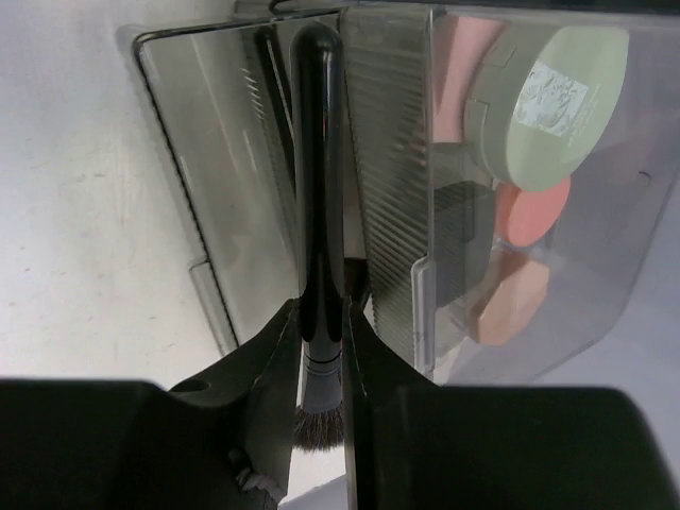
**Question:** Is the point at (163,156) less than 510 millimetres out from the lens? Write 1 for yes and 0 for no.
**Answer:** 1

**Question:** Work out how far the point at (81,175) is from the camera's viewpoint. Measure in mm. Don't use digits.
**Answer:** two hundred twenty-eight millimetres

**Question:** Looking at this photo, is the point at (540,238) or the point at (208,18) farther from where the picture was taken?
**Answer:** the point at (540,238)

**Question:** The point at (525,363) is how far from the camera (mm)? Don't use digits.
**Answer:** two hundred eighty-eight millimetres

